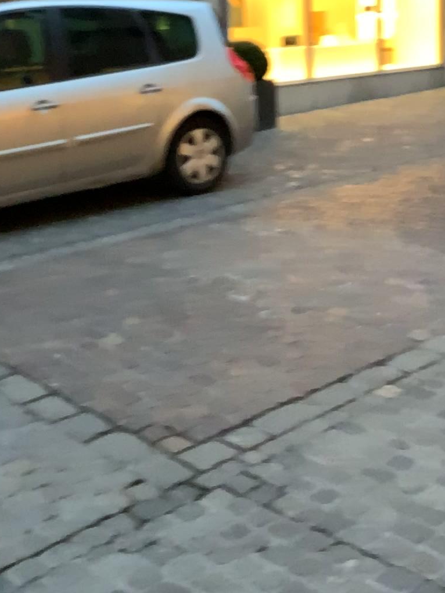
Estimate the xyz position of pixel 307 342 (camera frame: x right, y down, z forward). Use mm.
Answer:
(362, 196, 4030)

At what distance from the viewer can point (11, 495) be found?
2.89 meters

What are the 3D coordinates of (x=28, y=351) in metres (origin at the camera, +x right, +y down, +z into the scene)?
(-0.83, 0.23, 4.03)

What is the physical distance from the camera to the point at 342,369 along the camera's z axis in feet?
12.3

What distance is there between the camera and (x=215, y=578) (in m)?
2.42

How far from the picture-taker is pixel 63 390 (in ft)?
11.9

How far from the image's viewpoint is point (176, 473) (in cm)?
300

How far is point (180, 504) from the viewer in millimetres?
2812

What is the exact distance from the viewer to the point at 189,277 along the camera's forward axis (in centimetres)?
492

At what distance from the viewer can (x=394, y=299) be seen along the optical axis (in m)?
4.51

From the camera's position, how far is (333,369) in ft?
12.3
